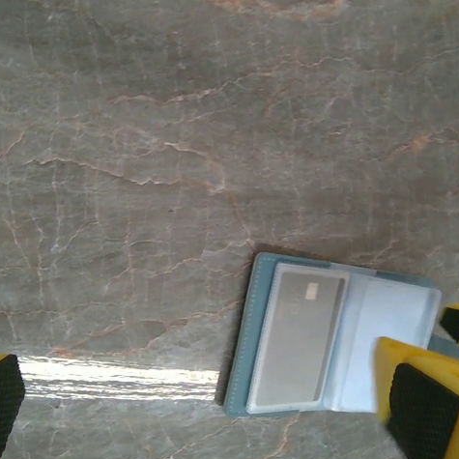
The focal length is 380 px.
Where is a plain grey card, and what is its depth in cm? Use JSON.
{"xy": [294, 357], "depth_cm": 24.1}
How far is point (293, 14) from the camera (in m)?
0.22
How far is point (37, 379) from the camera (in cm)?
19.7
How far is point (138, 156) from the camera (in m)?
0.20
